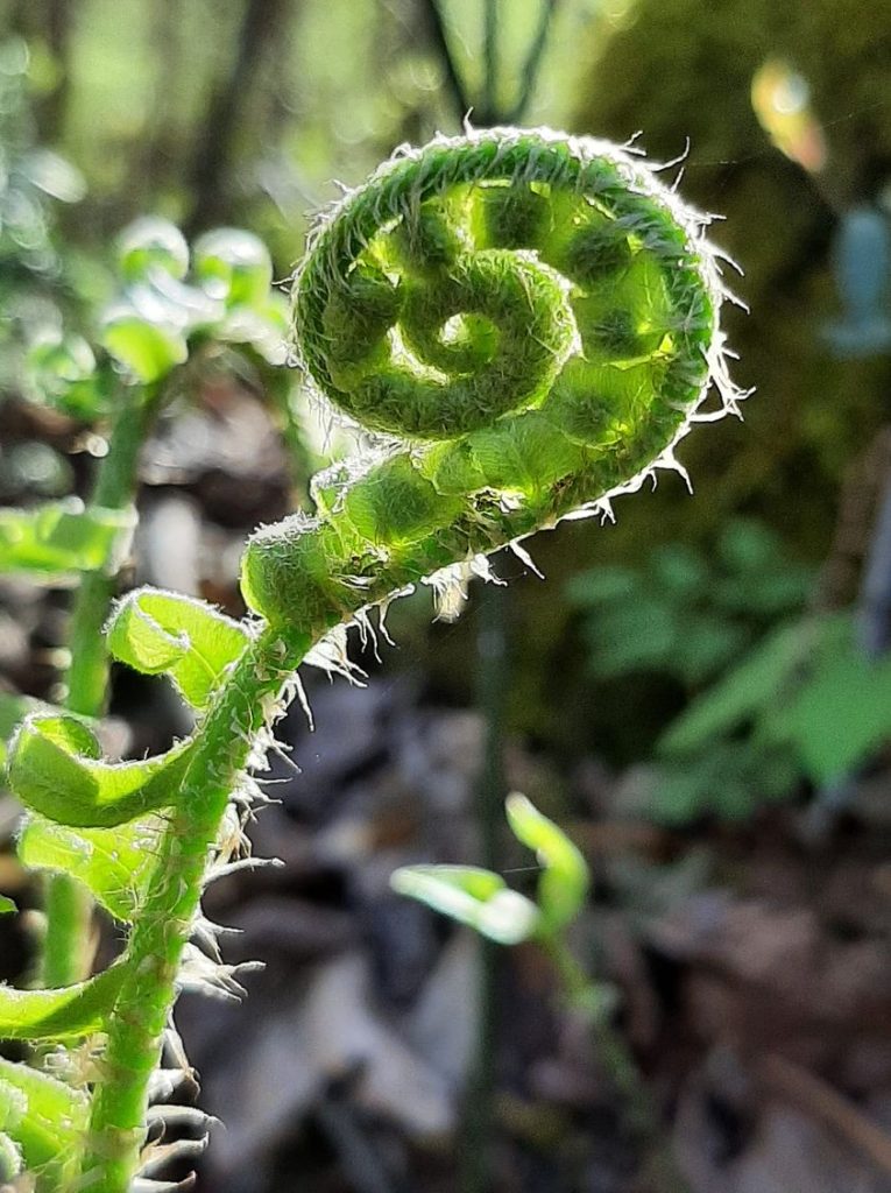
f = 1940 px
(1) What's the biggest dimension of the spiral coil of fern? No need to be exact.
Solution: 40 mm
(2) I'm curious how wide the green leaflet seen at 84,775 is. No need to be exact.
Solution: 6 mm
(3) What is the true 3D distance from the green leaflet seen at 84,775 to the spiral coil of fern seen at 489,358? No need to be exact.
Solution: 41 mm
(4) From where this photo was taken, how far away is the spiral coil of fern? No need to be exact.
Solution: 133 mm
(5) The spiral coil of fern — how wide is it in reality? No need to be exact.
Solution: 28 mm
